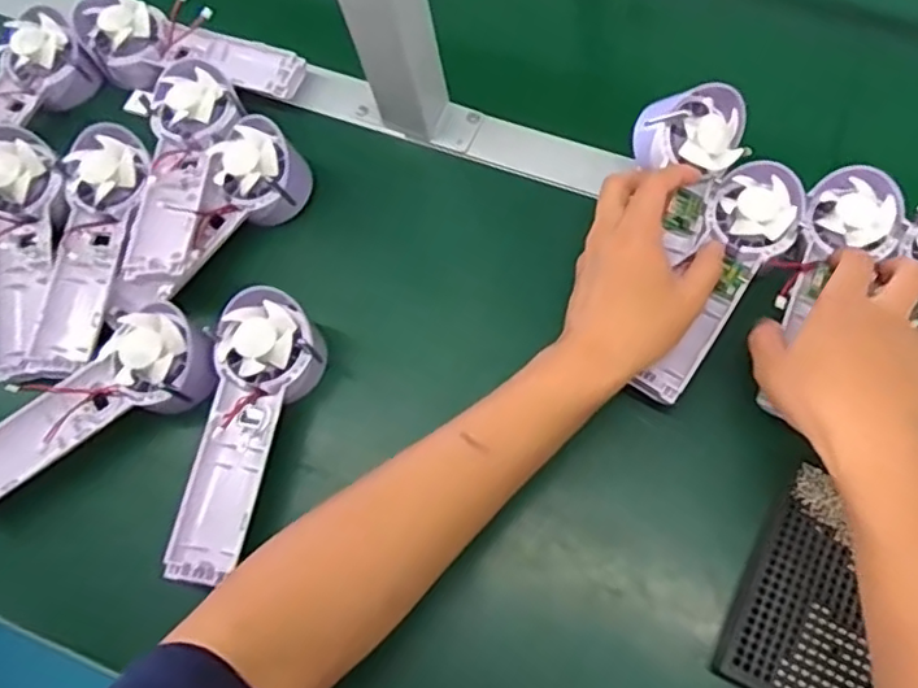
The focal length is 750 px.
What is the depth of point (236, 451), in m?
0.441
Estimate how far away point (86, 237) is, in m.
0.493
